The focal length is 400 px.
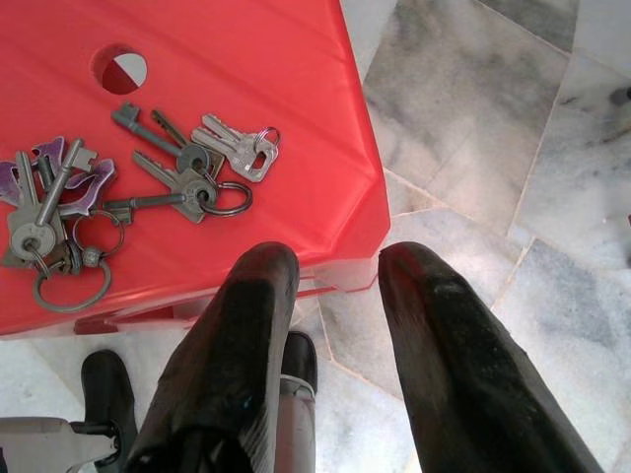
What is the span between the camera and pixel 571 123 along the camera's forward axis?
0.658m

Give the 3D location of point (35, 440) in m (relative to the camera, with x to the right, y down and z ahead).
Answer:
(-0.248, 0.184, 0.348)

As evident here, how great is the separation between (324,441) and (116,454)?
0.312 m

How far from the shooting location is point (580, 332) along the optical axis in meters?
0.618

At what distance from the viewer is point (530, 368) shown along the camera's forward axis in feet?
0.193

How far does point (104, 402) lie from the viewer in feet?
1.940

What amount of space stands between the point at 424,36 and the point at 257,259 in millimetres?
723

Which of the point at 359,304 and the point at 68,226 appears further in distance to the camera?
the point at 359,304

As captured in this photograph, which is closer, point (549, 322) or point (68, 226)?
point (68, 226)

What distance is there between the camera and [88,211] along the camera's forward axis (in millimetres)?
207

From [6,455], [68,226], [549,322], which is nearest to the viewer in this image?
[68,226]

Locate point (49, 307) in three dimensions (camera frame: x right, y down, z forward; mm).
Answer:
(-142, 40, 210)

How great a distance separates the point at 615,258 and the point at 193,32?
27.49 inches

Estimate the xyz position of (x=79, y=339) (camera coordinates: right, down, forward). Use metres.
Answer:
(-0.393, 0.177, 0.652)

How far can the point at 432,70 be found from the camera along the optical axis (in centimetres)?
67.6

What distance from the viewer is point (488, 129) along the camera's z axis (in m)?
0.660

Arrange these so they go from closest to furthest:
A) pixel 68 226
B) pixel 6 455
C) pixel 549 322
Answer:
pixel 68 226
pixel 6 455
pixel 549 322

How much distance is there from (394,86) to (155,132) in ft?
1.770

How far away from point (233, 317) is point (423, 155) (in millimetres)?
640

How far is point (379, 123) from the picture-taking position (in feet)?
2.188

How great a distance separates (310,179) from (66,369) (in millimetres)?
644

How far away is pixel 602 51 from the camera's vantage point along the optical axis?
672 millimetres

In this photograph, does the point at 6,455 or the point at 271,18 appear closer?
the point at 271,18
